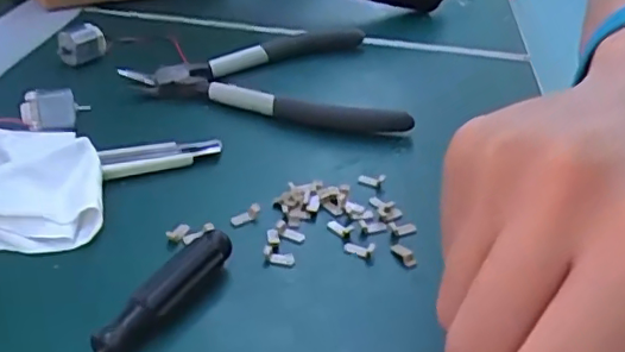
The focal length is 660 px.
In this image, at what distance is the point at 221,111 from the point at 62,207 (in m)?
0.112

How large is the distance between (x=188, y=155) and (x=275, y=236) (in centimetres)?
6.3

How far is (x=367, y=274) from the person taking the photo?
251 mm

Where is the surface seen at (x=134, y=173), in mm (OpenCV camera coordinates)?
(-76, -1, 284)

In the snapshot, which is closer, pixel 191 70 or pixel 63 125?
pixel 63 125

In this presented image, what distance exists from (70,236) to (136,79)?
135mm

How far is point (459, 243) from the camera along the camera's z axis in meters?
0.173

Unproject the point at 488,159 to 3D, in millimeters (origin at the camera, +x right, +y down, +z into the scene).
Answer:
(43, -4, 161)

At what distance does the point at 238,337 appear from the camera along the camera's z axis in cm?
21.9

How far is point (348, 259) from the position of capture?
0.837 feet

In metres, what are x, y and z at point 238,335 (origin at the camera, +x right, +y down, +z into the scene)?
(-0.025, 0.053, 0.219)

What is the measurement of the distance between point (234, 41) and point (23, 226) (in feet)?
0.813

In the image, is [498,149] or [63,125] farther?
[63,125]

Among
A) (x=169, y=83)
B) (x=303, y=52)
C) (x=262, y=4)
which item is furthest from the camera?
(x=262, y=4)

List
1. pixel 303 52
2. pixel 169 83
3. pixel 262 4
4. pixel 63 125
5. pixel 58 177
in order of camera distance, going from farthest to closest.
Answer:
pixel 262 4
pixel 303 52
pixel 169 83
pixel 63 125
pixel 58 177

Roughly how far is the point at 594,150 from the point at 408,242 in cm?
12.5

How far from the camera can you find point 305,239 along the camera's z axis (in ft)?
0.857

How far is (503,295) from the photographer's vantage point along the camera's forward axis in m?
0.150

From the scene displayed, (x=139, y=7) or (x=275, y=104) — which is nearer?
(x=275, y=104)

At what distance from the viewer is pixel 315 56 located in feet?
1.346

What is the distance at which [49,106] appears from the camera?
30.3 cm

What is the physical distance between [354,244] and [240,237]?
1.78 inches

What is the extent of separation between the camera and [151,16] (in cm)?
43.8
